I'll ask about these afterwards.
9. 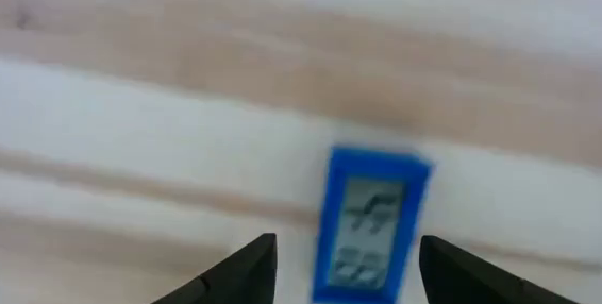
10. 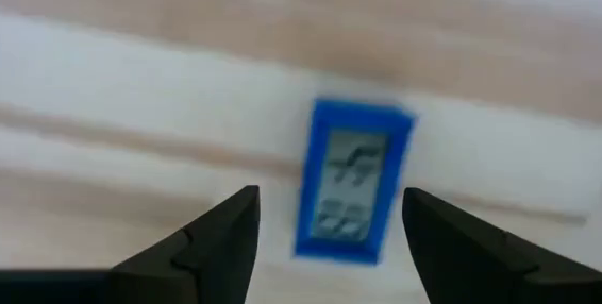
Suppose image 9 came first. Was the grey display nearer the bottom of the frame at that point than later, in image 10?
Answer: yes
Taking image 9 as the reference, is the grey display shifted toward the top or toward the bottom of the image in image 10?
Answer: toward the top
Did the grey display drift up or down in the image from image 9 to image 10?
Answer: up
